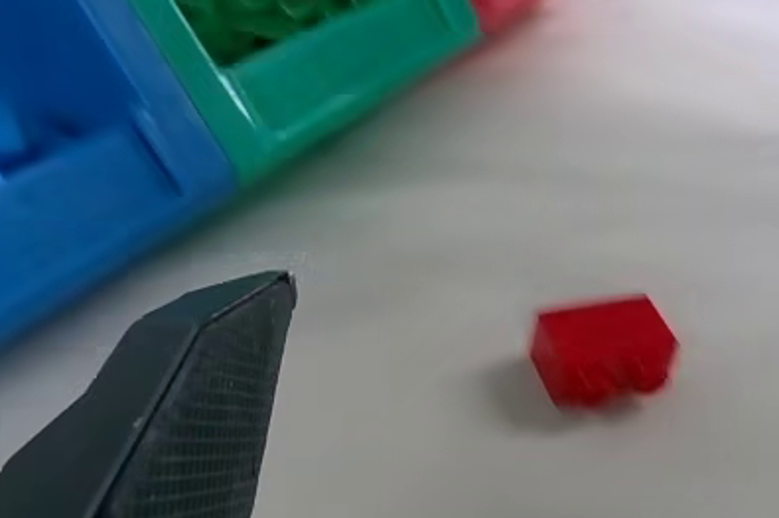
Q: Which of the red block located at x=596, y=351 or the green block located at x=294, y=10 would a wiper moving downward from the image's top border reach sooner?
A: The green block
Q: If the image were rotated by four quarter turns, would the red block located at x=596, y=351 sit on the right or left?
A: Right
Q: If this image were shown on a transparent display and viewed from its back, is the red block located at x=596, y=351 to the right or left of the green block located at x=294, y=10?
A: Left
